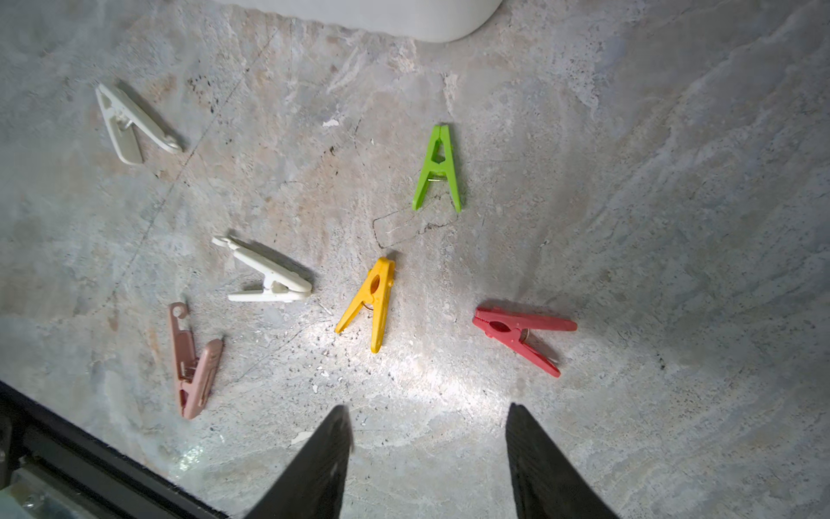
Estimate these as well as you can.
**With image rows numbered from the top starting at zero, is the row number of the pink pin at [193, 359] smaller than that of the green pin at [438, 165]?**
no

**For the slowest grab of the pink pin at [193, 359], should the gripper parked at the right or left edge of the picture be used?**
right

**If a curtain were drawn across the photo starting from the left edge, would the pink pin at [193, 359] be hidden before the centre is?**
yes

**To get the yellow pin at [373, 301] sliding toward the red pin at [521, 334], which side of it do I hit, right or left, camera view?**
left

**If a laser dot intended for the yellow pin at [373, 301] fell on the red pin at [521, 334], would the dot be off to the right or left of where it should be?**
right

